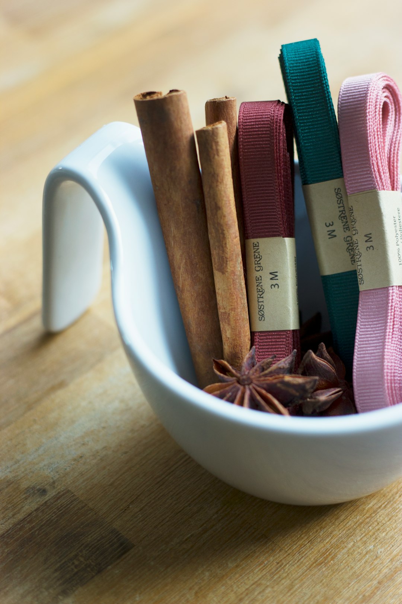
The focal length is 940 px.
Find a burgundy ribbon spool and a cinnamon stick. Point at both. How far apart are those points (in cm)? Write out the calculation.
Burgundy ribbon spool: pixel (267, 193), depth ≈ 22.7 cm
Cinnamon stick: pixel (182, 220), depth ≈ 22.4 cm
Difference in the image plane ≈ 2.2 cm
Depth difference = 22.7 - 22.4 = 0.3 cm
Total distance = √(difference in the image plane² + depth difference²) = √(2.2² + 0.3²) = 2.2 cm
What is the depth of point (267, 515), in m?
0.225
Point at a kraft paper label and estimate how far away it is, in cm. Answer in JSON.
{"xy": [330, 225], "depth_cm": 23.1}
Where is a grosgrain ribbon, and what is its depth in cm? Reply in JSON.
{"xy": [320, 170], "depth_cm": 23.0}
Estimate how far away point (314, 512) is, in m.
0.224
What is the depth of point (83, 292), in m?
0.284
